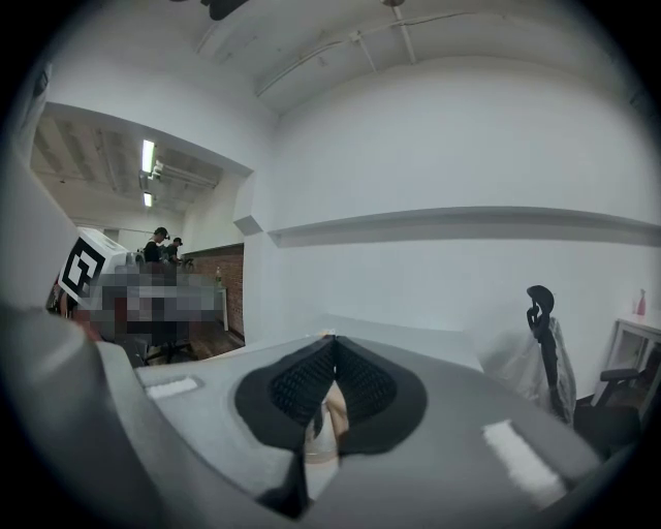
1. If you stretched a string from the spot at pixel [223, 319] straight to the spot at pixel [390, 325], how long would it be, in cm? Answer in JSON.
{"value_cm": 261.4}
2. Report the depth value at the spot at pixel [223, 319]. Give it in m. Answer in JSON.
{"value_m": 2.247}
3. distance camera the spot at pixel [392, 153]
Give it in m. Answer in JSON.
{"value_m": 0.847}
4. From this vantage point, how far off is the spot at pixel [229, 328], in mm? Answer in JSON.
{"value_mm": 2207}
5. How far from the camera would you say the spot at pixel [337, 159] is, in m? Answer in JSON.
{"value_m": 1.061}
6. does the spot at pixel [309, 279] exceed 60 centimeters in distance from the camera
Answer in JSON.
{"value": true}
